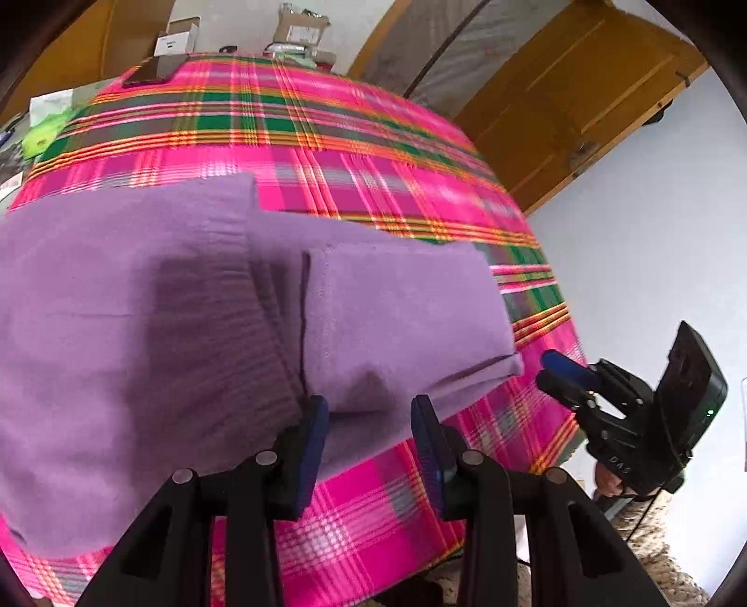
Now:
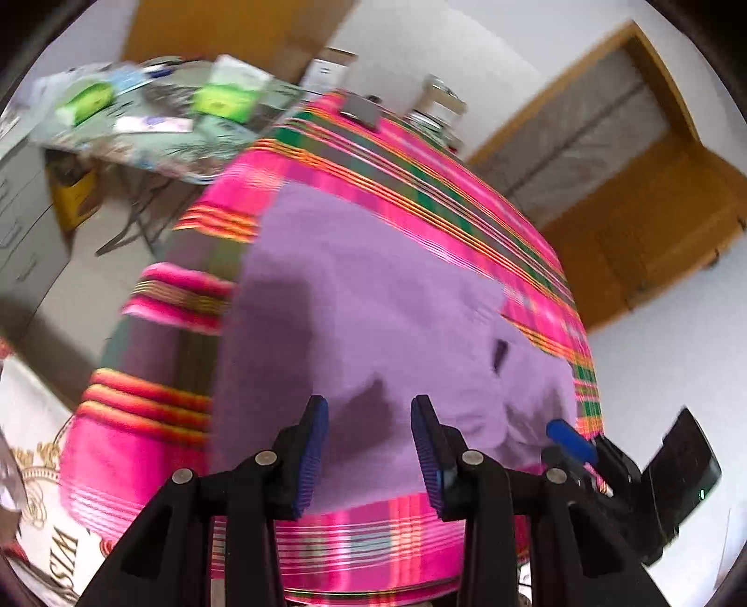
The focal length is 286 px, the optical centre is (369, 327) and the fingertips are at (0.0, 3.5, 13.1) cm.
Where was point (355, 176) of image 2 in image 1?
[115, 144]
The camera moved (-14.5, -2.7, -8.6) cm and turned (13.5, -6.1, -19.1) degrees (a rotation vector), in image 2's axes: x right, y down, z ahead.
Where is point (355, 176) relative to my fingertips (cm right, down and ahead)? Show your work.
Match in image 1: (115, 144)
Lens distortion: too large to triangulate
Estimated depth ≈ 29.9 cm
Right of the camera ≈ -1.7 cm
Down from the camera ≈ -17.5 cm
Offset = (right, down, depth) − fingertips = (-1.7, -17.5, 29.9) − (0.0, 3.5, 13.1) = (-1.7, -21.0, 16.8) cm
Between the fingers? no
